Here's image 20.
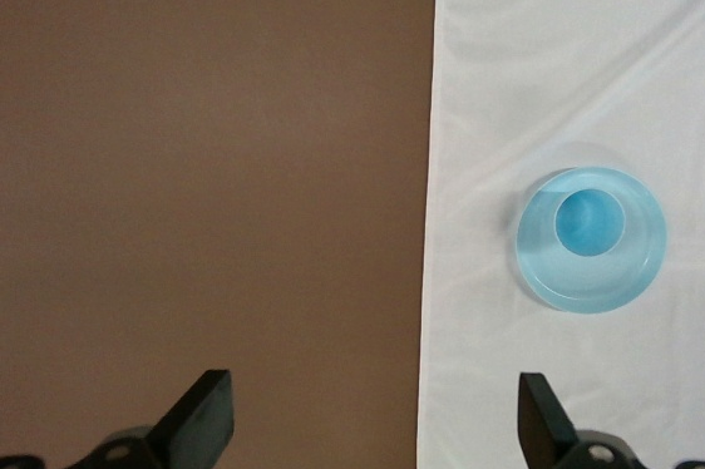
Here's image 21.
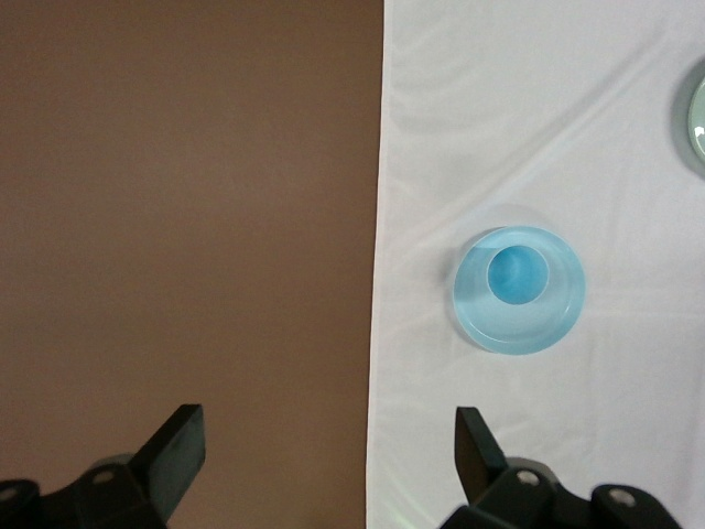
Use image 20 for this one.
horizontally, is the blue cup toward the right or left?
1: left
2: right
2
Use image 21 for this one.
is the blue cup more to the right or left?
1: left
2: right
2
